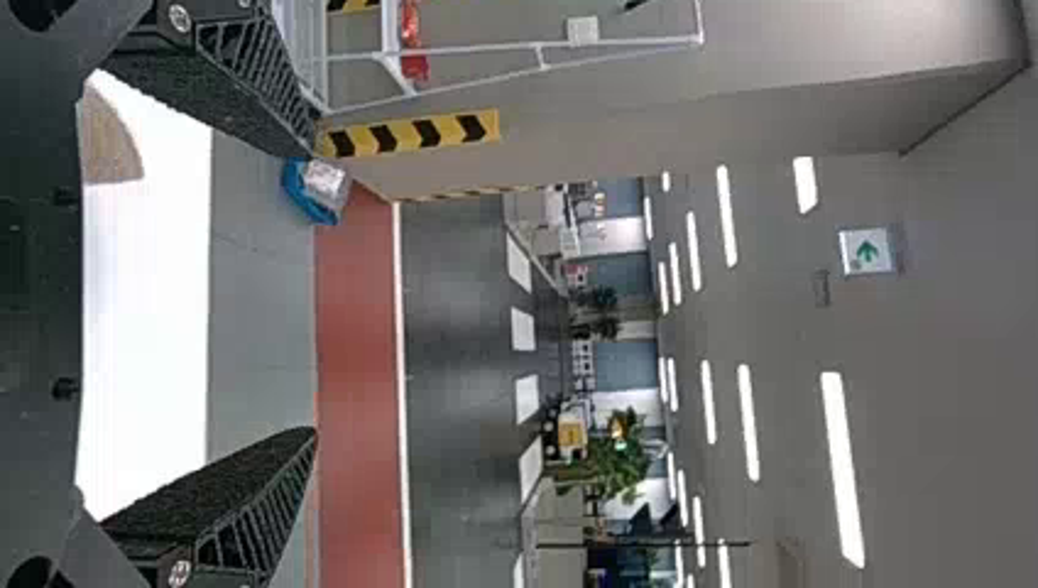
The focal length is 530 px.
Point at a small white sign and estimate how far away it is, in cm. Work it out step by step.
Pixel: (867, 246)
Edges: (843, 252), (892, 249)
Span in pixels = sqrt((892 - 843)^2 + (252 - 249)^2) = 49 px
Physical span ≈ 23.6 cm
Distance from the camera = focal length * physical span / span in pixels = 530 * 23.6 / 49 = 255.3 cm
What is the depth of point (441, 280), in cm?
391.6
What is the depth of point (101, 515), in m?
0.368
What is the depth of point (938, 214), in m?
2.378
